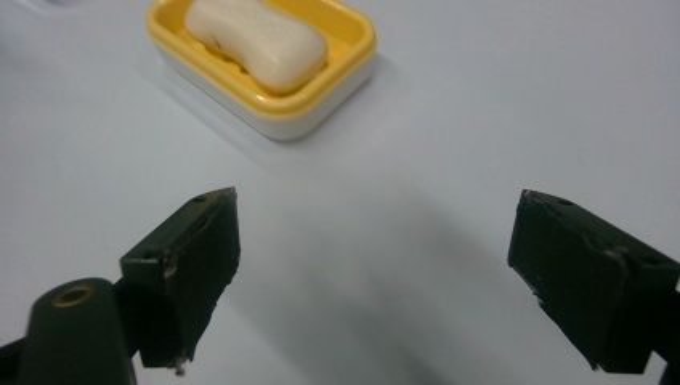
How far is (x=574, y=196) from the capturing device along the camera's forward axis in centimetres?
20.0

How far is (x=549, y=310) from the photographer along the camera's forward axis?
0.08 metres

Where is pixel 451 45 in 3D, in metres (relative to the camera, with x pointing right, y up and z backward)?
(0.083, 0.108, -0.257)

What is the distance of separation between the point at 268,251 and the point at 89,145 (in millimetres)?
134

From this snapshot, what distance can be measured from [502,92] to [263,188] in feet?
0.56

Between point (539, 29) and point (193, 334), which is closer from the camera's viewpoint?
point (193, 334)

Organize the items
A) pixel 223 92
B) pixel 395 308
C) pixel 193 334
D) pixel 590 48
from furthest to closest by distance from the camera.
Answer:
pixel 590 48
pixel 223 92
pixel 395 308
pixel 193 334

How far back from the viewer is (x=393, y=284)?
0.17m

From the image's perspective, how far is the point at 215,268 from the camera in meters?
0.08

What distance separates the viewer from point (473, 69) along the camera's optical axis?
24.6 centimetres

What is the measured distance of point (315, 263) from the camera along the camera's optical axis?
180 millimetres

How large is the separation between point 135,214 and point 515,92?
25.0cm

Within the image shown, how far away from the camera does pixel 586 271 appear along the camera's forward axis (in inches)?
2.73

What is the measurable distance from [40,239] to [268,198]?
121mm

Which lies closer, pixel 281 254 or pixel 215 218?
pixel 215 218

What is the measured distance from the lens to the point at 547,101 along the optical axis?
0.764 feet

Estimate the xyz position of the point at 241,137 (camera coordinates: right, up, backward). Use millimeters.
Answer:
(-61, 34, -216)
